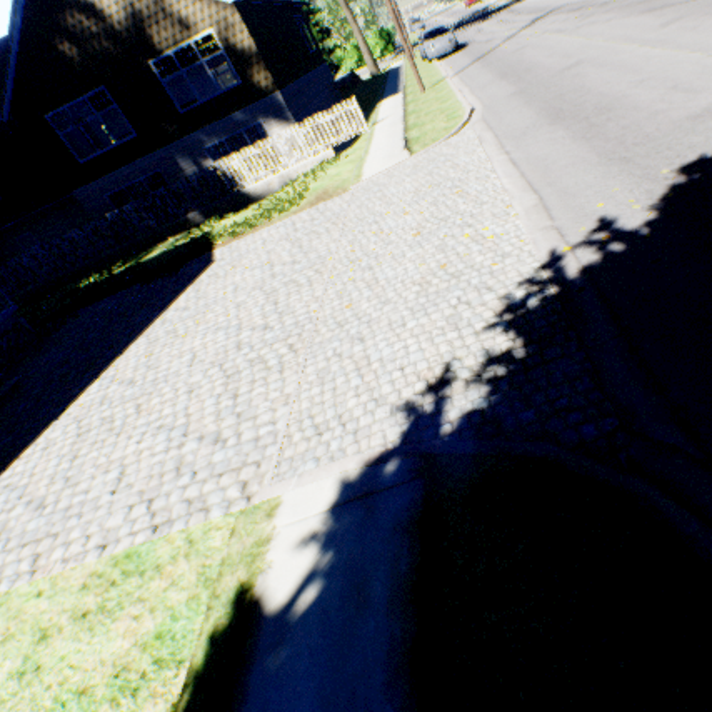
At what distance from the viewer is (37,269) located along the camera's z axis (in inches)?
944

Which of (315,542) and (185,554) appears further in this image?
(185,554)

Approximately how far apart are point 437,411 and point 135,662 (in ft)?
9.66

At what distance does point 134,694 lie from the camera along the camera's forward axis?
4.09 m

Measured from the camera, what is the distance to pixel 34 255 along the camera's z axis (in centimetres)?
2361

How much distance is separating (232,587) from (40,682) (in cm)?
175

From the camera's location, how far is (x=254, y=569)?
431 cm

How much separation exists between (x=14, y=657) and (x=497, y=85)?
1746 centimetres

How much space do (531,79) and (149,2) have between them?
14.6m

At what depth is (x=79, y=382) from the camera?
10.5 m

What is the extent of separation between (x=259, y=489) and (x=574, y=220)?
489 centimetres

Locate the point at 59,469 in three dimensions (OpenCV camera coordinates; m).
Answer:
(-3.85, 1.47, 7.78)

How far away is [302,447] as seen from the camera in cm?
541

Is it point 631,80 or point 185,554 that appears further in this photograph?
point 631,80

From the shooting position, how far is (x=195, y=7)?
20.0 m

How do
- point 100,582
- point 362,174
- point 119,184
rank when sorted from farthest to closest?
point 119,184
point 362,174
point 100,582

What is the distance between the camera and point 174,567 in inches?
196

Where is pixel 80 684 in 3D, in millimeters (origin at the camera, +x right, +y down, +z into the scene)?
(-1992, 2422, 4437)

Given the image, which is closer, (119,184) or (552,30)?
(552,30)

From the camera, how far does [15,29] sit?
20773 mm

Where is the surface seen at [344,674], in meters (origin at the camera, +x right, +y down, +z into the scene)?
(-0.04, 1.84, 3.24)

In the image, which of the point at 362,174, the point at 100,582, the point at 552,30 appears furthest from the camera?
the point at 552,30

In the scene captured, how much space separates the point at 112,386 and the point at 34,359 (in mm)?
5273
